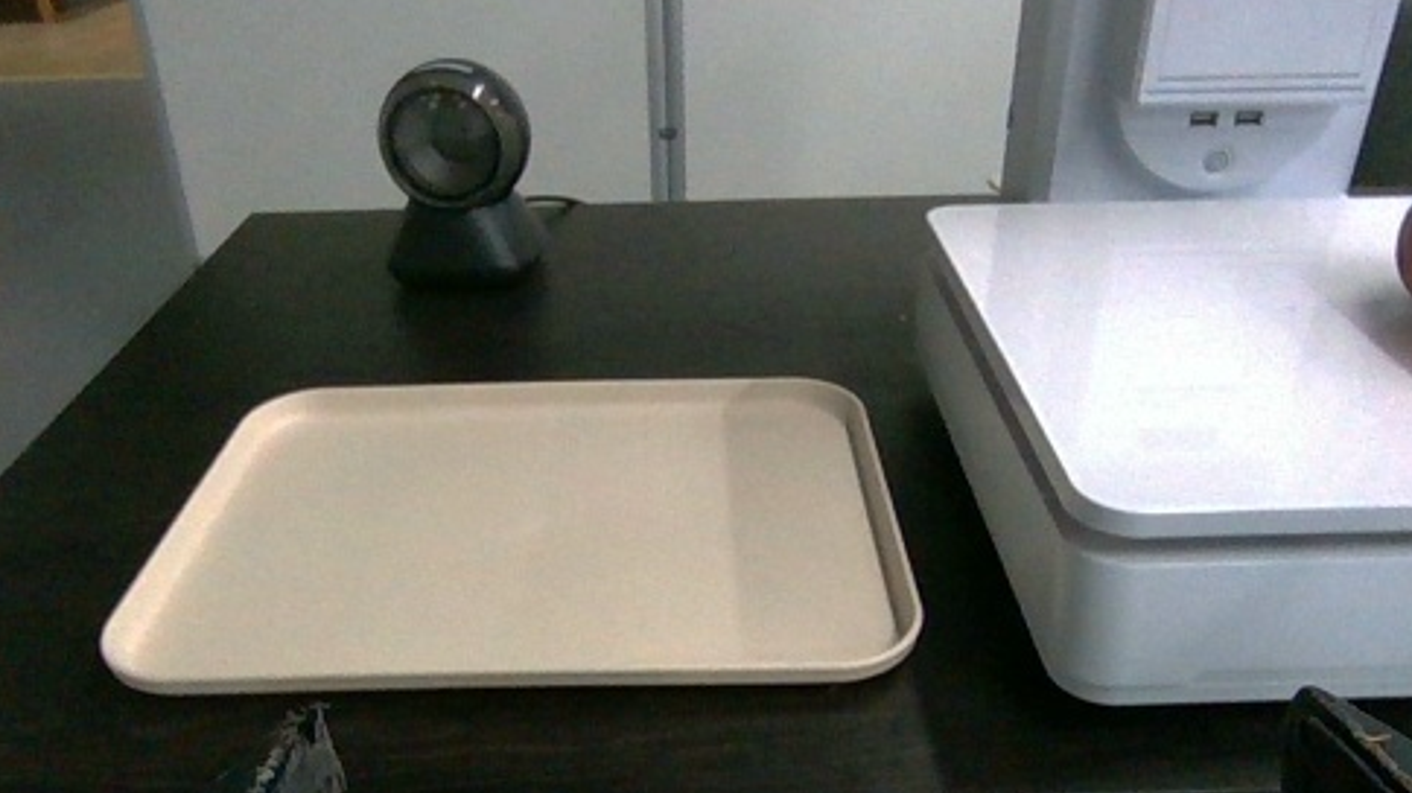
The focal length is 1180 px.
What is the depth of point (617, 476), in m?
0.531
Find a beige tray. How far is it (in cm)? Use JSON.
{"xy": [511, 534], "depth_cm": 49.5}
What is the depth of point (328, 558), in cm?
48.4
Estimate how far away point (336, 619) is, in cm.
45.2
